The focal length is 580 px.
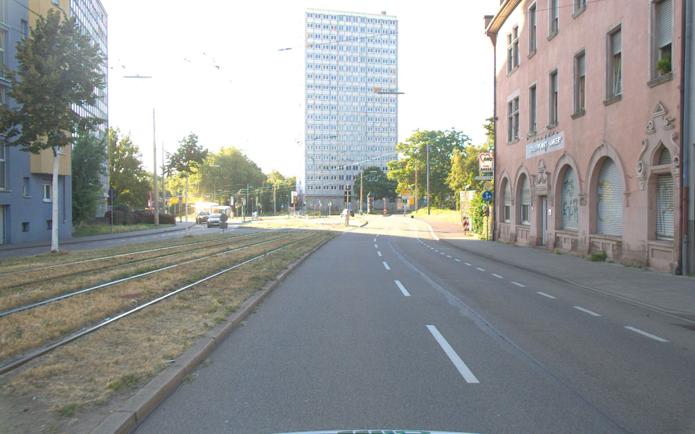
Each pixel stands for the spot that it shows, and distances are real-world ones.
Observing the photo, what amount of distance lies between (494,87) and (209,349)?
31.2 meters

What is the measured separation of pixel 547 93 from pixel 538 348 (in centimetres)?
1989

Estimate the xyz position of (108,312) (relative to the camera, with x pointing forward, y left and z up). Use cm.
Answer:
(791, 332, -128)

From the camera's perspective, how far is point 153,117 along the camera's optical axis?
2367 inches

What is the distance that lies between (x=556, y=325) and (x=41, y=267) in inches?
522

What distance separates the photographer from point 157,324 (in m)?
7.48

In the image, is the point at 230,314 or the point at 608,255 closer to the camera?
the point at 230,314

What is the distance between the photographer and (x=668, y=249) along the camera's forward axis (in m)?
15.2

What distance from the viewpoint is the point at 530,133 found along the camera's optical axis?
27.8 m

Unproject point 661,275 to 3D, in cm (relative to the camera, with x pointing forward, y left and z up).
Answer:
(1470, -774, -149)

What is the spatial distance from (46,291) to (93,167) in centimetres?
3401

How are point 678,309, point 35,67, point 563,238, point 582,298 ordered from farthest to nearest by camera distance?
point 563,238 → point 35,67 → point 582,298 → point 678,309

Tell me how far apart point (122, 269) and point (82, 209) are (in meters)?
28.6

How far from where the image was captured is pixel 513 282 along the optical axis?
48.6 ft

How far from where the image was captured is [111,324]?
23.6 feet

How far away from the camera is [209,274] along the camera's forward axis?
1327 centimetres

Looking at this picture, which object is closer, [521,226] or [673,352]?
[673,352]

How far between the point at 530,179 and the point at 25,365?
2513 centimetres

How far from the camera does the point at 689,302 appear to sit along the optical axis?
10809 mm

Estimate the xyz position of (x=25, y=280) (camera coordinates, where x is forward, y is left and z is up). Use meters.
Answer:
(12.14, 6.81, -1.33)

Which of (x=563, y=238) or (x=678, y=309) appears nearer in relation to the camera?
(x=678, y=309)

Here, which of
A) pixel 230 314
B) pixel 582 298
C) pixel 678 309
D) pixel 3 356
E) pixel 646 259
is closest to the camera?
pixel 3 356

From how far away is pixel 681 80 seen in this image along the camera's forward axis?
14.5m
